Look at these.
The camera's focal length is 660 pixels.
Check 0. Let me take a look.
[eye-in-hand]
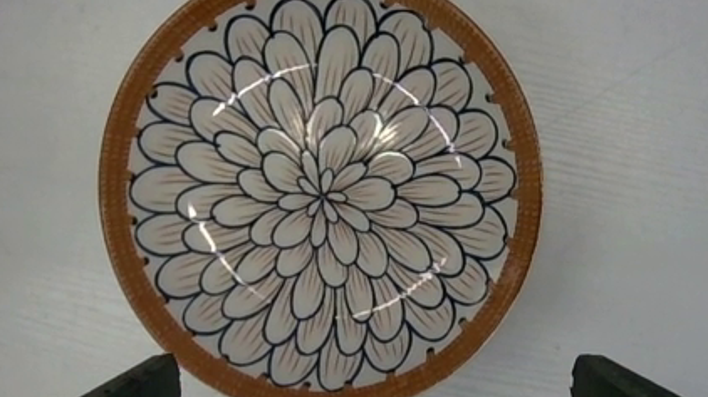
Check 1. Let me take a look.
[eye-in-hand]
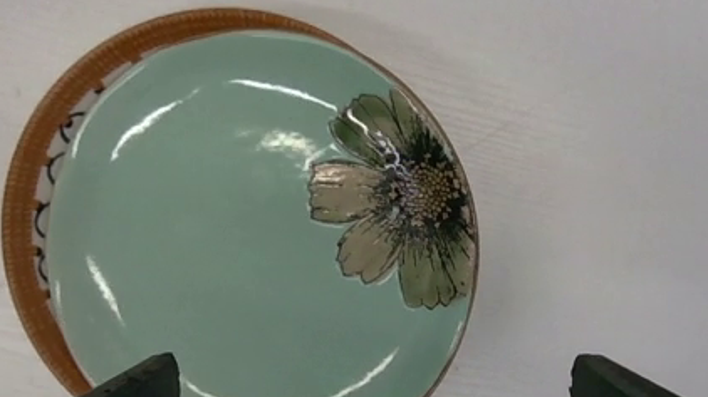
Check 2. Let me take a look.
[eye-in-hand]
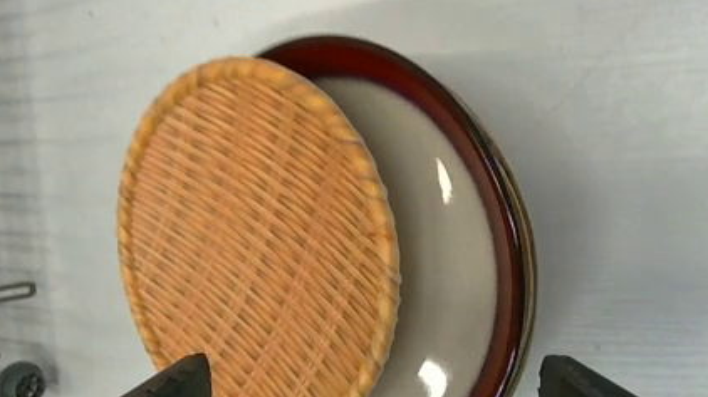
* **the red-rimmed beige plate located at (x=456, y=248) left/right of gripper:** right
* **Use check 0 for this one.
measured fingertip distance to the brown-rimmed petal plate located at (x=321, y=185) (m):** 0.179
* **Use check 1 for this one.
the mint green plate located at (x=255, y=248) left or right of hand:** left
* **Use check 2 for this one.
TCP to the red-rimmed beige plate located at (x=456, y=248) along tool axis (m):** 0.097
